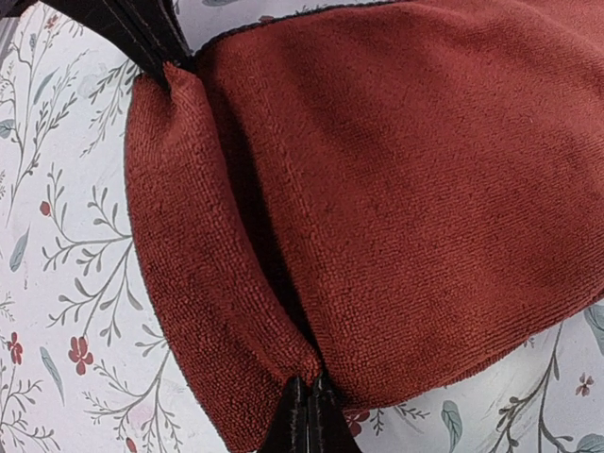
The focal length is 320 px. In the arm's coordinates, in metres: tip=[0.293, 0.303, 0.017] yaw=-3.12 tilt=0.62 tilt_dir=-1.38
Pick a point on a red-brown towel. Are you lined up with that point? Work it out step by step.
Red-brown towel: pixel (382, 169)
Going straight down, the gripper lands at: (311, 378)
Offset right in the picture ≈ 0.025 m
Offset up in the picture ≈ 0.068 m
Picture right, in the arm's axes = (cos(yaw), sin(yaw)) = (cos(-3.12), sin(-3.12)) = (-1.000, -0.022)
Picture up, in the arm's axes = (-sin(yaw), cos(yaw)) = (0.022, -1.000)
Move = offset right × picture right + offset up × picture up = 0.025 × (-1.000, -0.022) + 0.068 × (0.022, -1.000) = (-0.024, -0.069) m
New position = tip + move = (0.293, 0.303) + (-0.024, -0.069) = (0.269, 0.234) m
Length of the move = √((-0.024)² + (-0.069)²) = 0.073 m
Lined up (within 0.02 m)? 0.073 ≥ 0.02, so no
